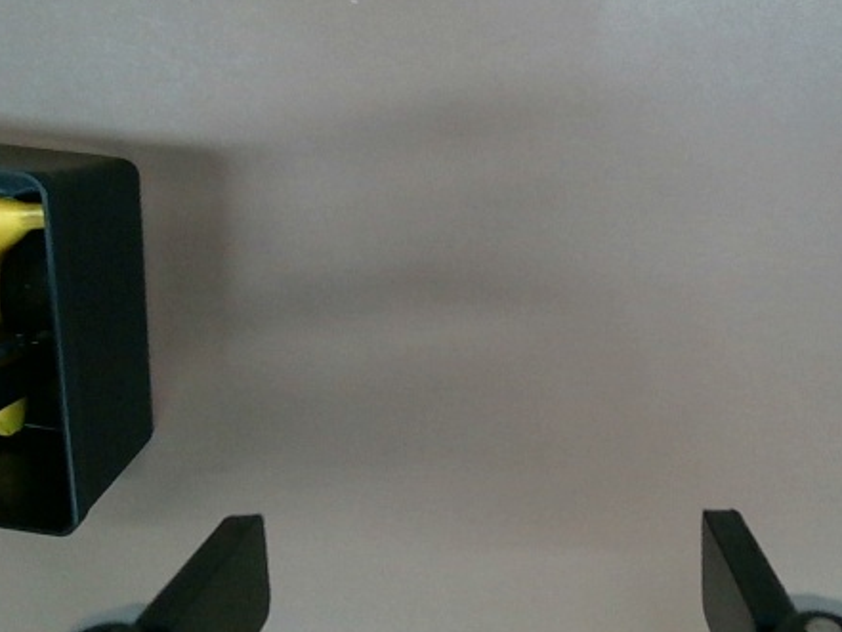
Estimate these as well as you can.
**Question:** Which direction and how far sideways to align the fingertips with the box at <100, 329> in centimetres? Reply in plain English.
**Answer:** The arm's lateral step to align the jaws with the box at <100, 329> is 27.0 centimetres left.

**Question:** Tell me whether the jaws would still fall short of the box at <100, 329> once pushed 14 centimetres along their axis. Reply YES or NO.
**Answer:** YES

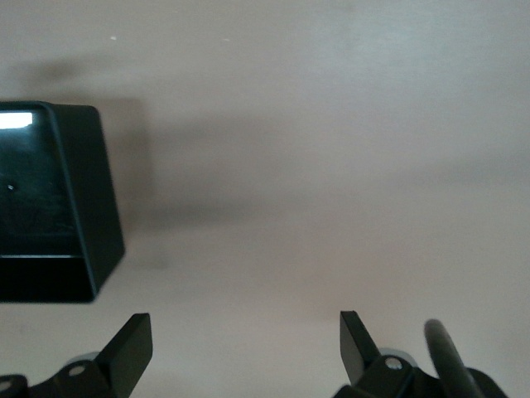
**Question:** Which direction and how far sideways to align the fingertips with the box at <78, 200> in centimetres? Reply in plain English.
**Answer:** The arm's lateral step to align the jaws with the box at <78, 200> is 19.8 centimetres left.

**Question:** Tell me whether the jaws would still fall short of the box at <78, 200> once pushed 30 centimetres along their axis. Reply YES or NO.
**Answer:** NO

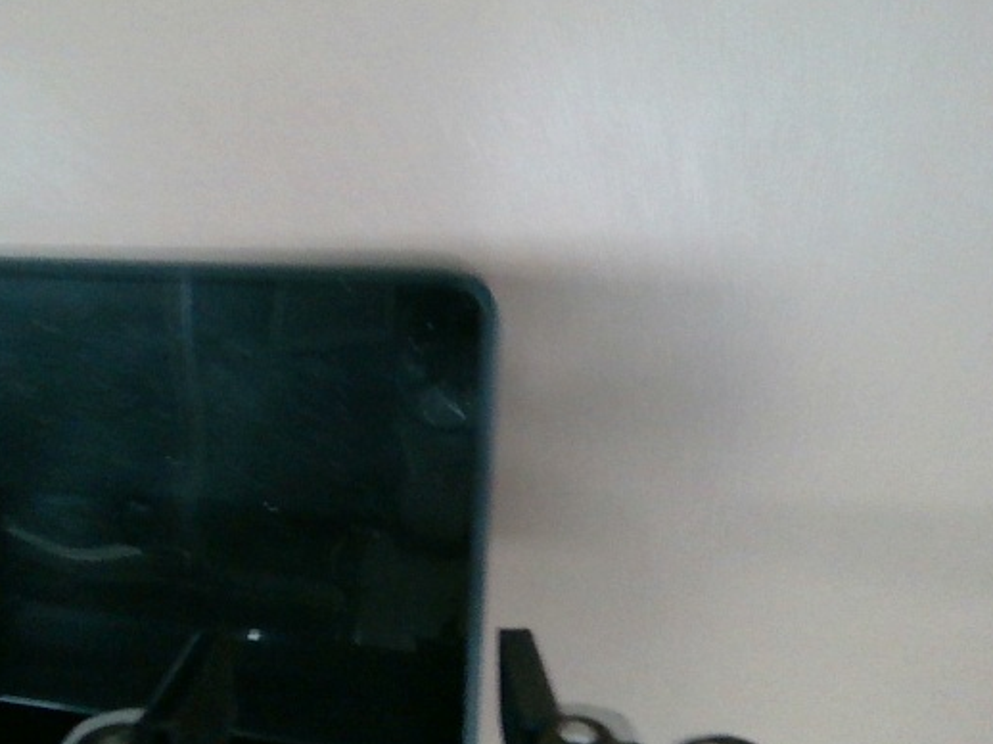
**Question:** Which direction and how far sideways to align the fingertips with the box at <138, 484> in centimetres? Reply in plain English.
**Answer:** The arm's lateral step to align the jaws with the box at <138, 484> is 11.2 centimetres left.

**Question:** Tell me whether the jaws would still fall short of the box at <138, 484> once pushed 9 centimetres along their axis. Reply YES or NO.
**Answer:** YES

